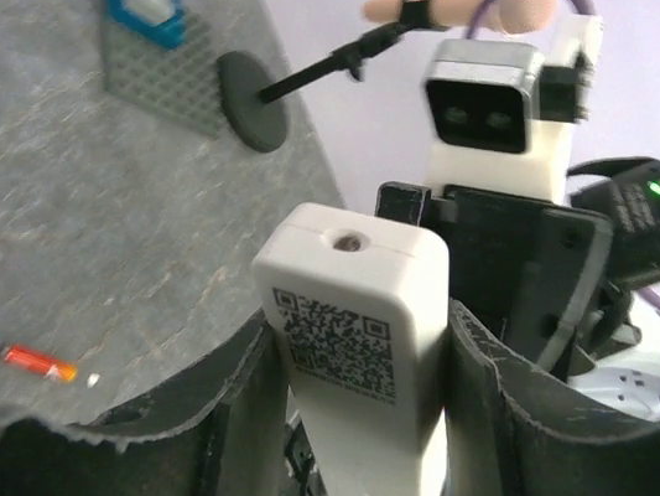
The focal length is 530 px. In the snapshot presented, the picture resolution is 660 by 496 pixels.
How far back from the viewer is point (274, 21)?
0.71 meters

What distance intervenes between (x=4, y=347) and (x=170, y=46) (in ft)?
0.96

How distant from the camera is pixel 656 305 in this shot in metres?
0.37

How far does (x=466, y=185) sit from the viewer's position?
228 mm

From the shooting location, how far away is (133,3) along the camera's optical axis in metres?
0.43

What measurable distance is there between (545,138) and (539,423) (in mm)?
168

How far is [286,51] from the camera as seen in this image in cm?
72.2

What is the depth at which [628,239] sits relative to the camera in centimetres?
25.3

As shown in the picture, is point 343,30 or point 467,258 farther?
point 343,30

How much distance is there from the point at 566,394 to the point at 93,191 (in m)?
0.38

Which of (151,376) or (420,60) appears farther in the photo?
(420,60)

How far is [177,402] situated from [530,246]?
0.541 feet

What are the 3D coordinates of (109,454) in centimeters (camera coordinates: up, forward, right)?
(-1.7, 4.7, -1.9)

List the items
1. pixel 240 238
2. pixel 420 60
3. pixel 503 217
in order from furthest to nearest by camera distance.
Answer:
pixel 420 60 → pixel 240 238 → pixel 503 217

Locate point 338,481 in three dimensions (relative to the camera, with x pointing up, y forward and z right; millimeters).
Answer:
(-70, 162, 3)

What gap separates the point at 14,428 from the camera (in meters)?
0.04

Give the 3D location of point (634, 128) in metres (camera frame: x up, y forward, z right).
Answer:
(0.152, 0.645, 0.388)

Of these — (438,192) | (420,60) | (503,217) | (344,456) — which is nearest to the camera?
(344,456)

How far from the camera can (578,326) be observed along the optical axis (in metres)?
0.19

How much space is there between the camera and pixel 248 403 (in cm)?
9.4

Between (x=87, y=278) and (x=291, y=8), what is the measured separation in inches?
20.52

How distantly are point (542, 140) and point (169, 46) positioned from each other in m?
0.39

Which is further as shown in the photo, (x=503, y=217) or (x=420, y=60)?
(x=420, y=60)
